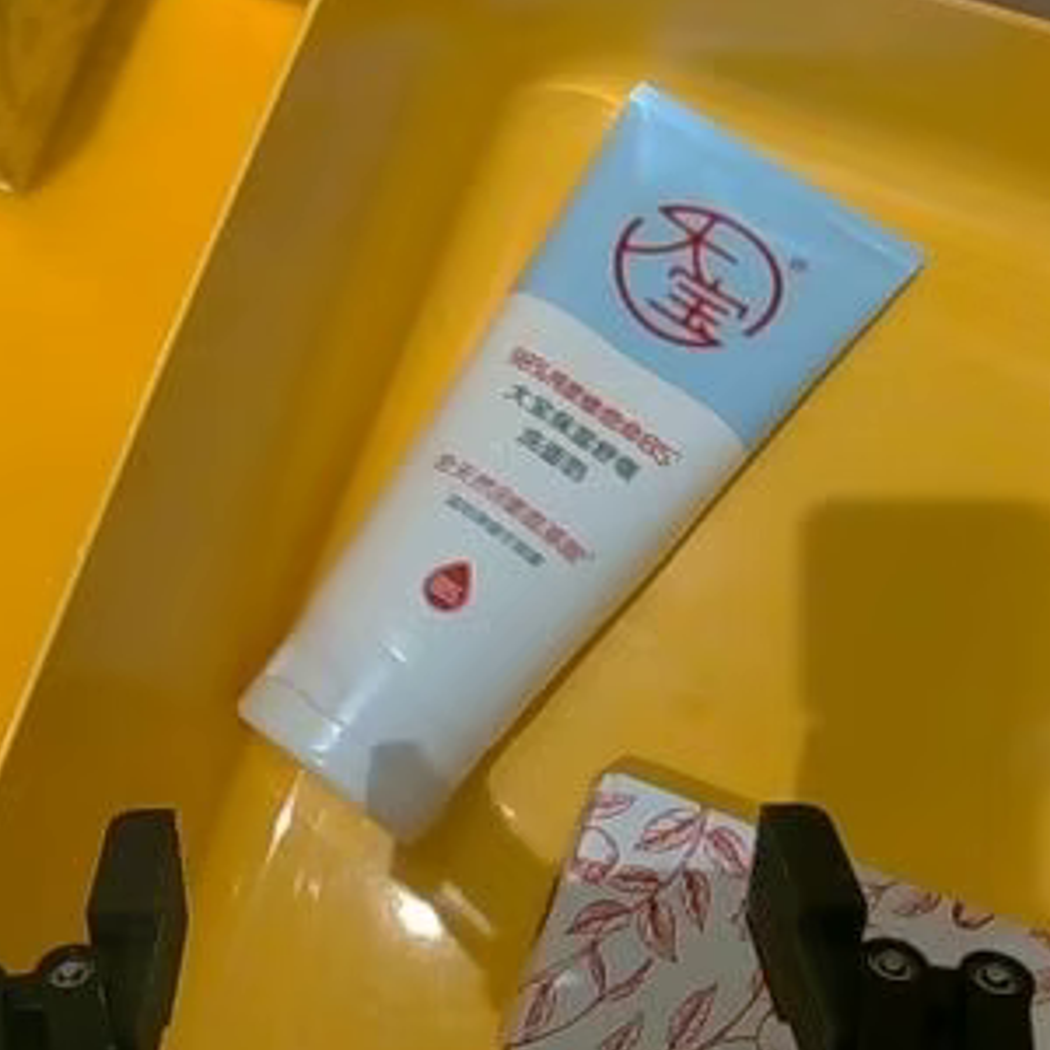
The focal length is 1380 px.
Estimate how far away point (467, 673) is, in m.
0.300
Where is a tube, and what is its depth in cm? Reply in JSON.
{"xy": [701, 281], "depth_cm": 30.5}
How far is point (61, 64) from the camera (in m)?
0.338
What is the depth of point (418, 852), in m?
0.321
